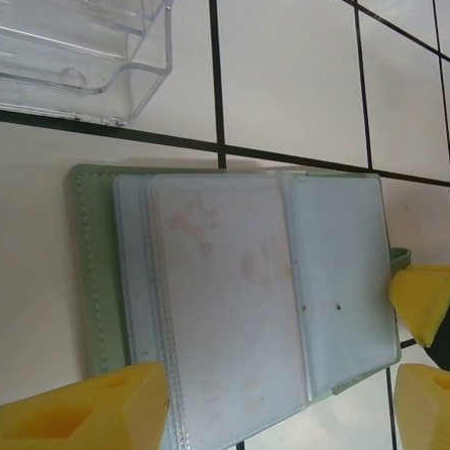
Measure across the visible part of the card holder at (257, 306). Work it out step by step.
Real span ≈ 9.8 cm
Opposite edges: (245, 174), (272, 425)
Span in pixels = √((272 - 245)² + (425 - 174)²) = 252 px
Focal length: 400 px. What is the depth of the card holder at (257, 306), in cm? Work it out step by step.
Depth = focal length × real span / span in pixels = 400 × 9.8 / 252 = 15.6 cm
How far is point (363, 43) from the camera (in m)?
0.23
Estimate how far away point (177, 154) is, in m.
0.15
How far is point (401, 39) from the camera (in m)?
0.26
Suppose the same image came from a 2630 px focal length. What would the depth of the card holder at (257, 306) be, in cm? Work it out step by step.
Depth = focal length × real span / span in pixels = 2630 × 9.8 / 252 = 102.3 cm
